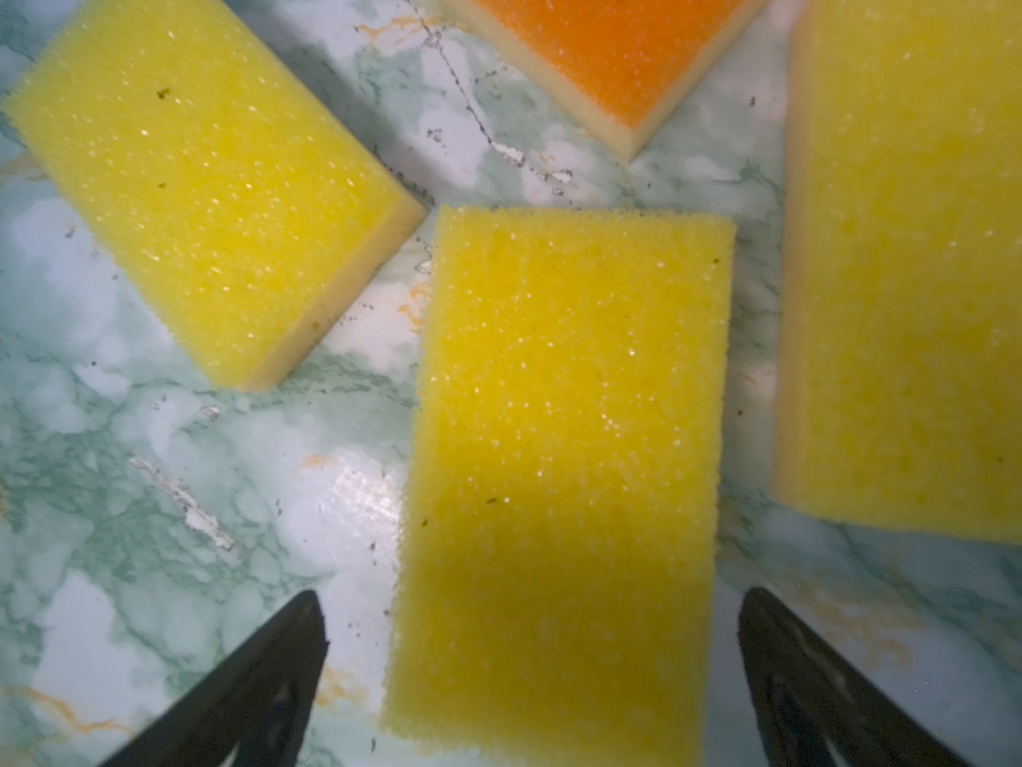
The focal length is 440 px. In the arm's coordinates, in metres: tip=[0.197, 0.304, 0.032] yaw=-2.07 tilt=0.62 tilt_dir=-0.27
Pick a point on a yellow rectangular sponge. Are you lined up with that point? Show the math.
Yellow rectangular sponge: at (953, 419)
Where the gripper would land if lowered vertically: (520, 606)
Gap right in the picture ≈ 0.089 m
Gap up in the picture ≈ 0.039 m
Picture right, in the arm's axes = (cos(yaw), sin(yaw)) = (cos(-2.07), sin(-2.07)) = (-0.479, -0.878)
Picture up, in the arm's axes = (-sin(yaw), cos(yaw)) = (0.878, -0.479)
Move = gap right × picture right + gap up × picture up = 0.089 × (-0.479, -0.878) + 0.039 × (0.878, -0.479) = (-0.008, -0.097) m
Target = tip + move = (0.197, 0.304) + (-0.008, -0.097) = (0.189, 0.207) m
Length of the move = √((-0.008)² + (-0.097)²) = 0.097 m
Lined up (within 0.02 m)? 0.097 ≥ 0.02, so no
